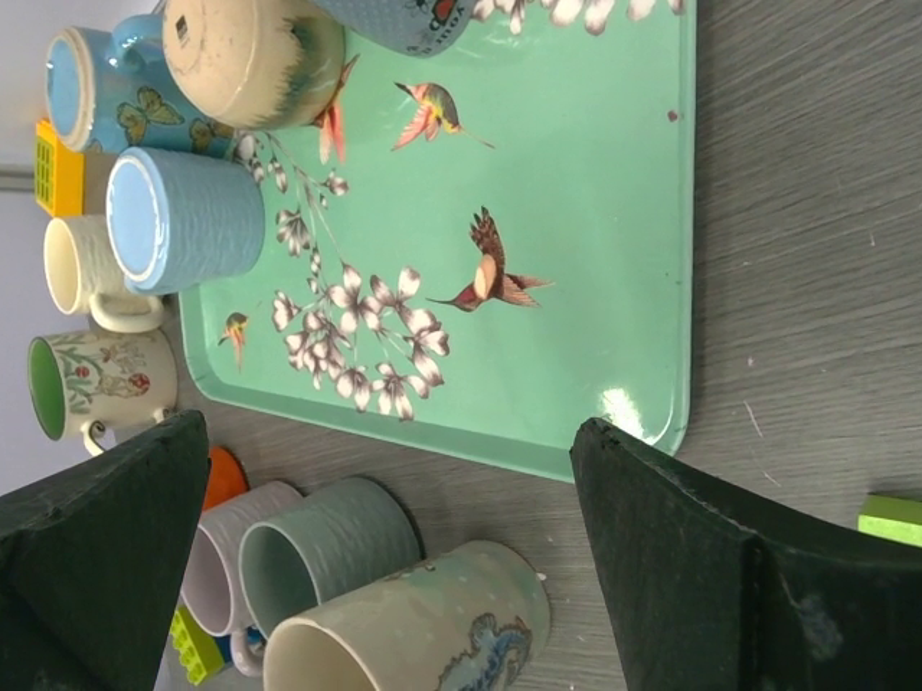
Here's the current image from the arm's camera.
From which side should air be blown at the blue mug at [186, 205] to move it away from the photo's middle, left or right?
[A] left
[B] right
[B] right

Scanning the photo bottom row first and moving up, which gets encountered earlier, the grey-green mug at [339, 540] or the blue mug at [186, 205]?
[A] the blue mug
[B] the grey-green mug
[B] the grey-green mug

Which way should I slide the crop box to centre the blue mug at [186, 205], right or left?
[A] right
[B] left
[B] left

